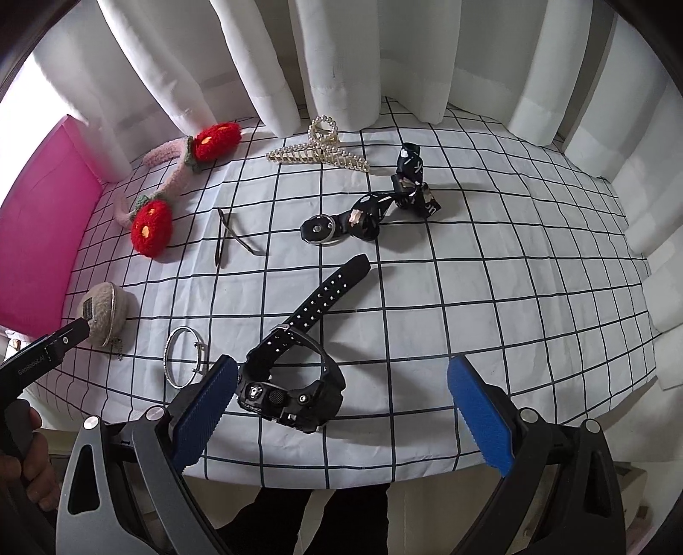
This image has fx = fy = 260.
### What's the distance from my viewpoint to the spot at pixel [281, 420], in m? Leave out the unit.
0.123

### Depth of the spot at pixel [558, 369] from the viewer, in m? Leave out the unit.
0.161

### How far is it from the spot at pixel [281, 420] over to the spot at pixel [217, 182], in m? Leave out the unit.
0.266

